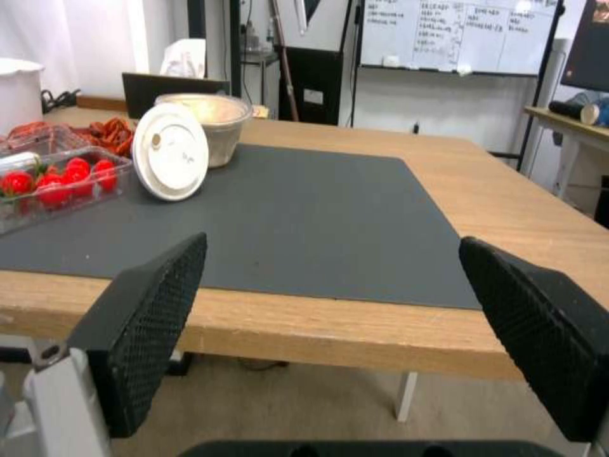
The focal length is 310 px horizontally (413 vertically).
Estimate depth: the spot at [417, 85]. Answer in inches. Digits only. 107.3
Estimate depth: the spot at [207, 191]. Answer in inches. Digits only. 16.7
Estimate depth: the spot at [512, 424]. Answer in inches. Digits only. 42.0
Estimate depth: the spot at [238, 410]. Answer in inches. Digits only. 40.8
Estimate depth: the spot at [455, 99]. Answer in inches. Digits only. 108.7
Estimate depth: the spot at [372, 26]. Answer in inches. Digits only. 90.6
